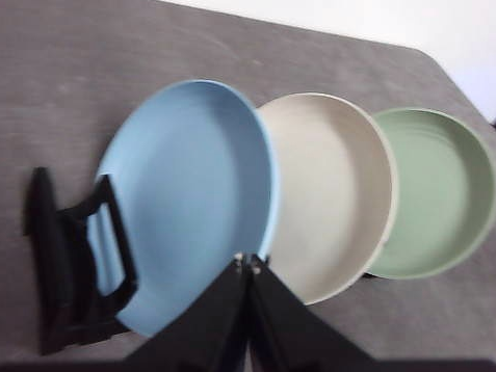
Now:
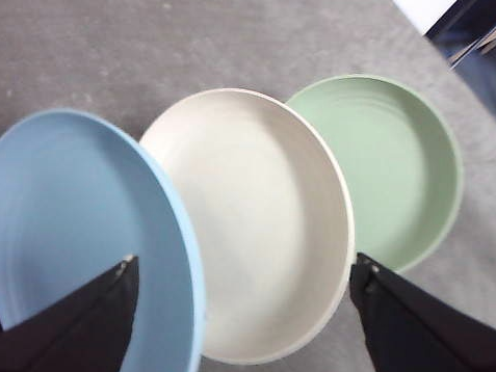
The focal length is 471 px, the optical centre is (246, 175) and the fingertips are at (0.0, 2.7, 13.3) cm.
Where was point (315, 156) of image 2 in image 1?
[373, 149]
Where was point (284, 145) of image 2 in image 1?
[348, 143]
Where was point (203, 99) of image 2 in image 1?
[288, 101]
